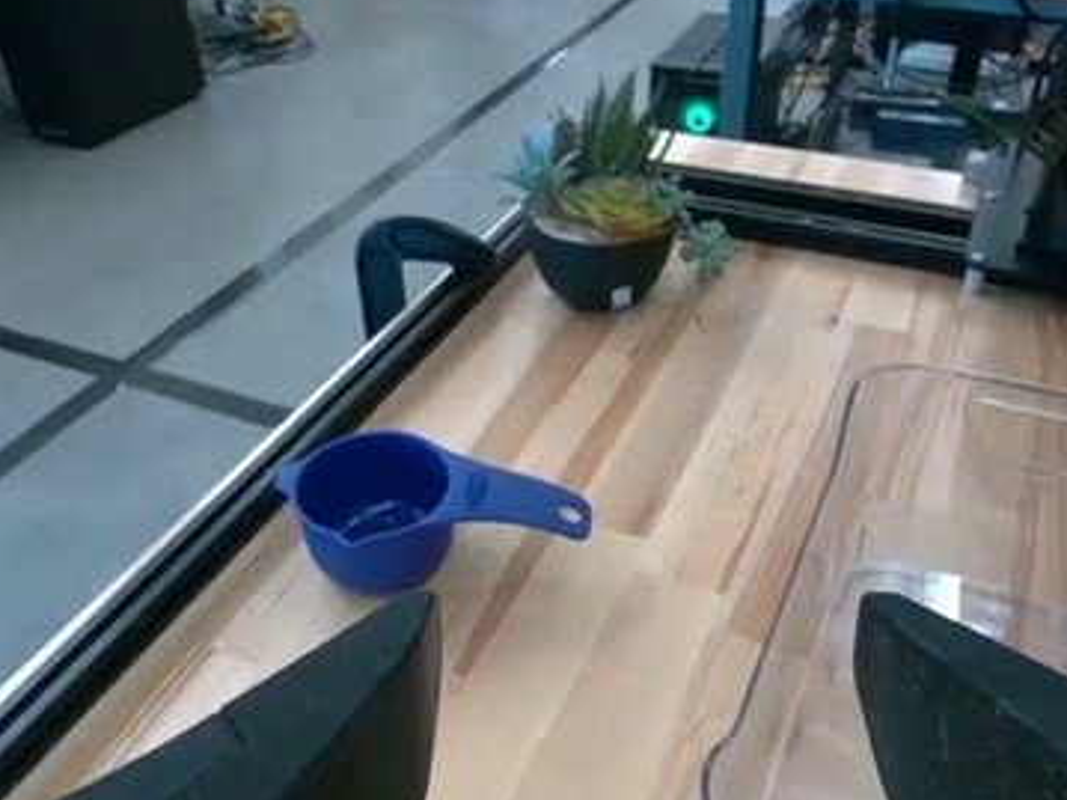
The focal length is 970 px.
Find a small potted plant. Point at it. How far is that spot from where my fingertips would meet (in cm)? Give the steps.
Where the fingertips would meet: at (663, 641), depth ≈ 11.0 cm
Small potted plant: at (610, 215), depth ≈ 60.5 cm
Forward = object depth − fingertip depth = 60.5 − 11.0 = 49.5 cm
Right of the fingertips ≈ 1.3 cm
Down from the fingertips ≈ -18.0 cm
Total distance = √(forward² + right² + down²) = √(49.5² + 1.3² + (-18.0)²) = 52.7 cm
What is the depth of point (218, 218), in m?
2.849
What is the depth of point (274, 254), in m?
2.675
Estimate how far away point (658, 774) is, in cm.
38.0
